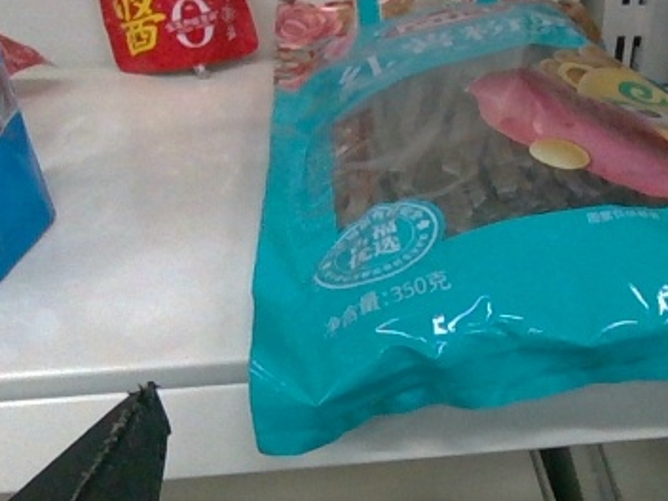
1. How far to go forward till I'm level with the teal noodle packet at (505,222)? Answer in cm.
Roughly 12.8 cm.
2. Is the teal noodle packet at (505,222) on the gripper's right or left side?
Right.
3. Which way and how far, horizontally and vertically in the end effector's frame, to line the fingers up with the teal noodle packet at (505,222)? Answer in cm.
Right: 2.2 cm, then down: 3.8 cm.
